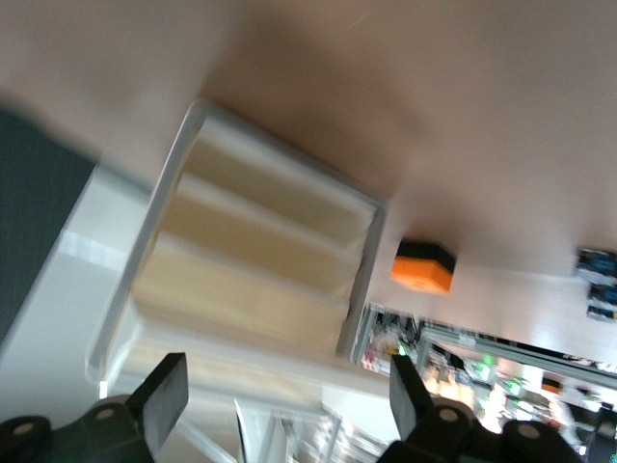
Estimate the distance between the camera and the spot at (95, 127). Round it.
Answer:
21 in
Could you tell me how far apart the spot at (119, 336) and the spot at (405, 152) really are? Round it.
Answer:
13 in
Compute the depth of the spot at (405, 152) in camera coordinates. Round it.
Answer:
15 in
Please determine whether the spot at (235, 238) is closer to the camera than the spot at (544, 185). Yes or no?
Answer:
no
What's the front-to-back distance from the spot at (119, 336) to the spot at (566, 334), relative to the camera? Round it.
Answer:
22 in
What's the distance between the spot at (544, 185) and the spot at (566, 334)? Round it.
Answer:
29 in
